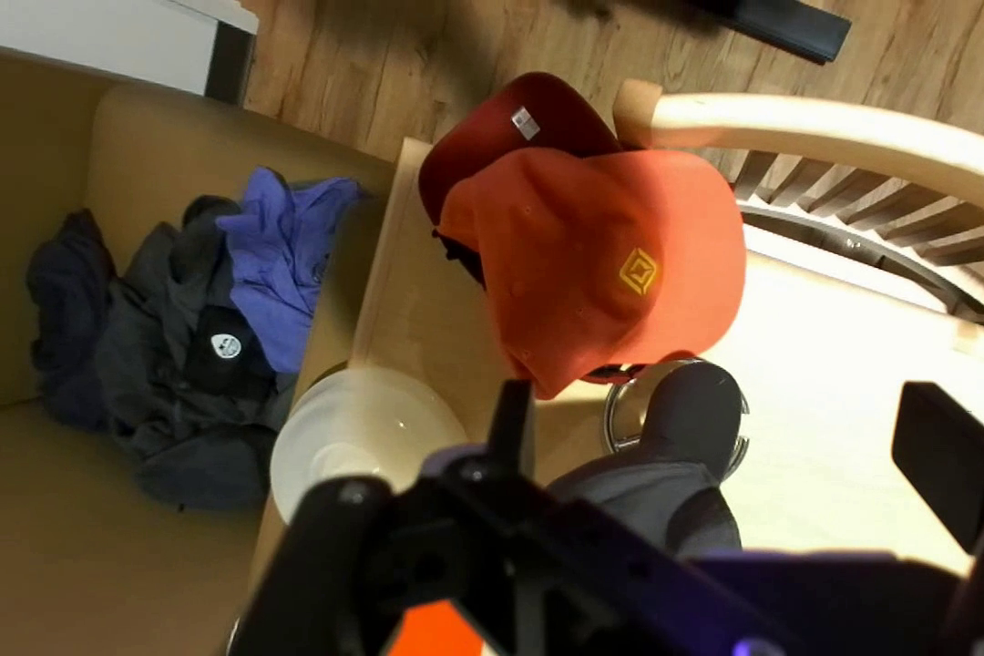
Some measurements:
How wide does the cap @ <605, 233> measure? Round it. 21 cm.
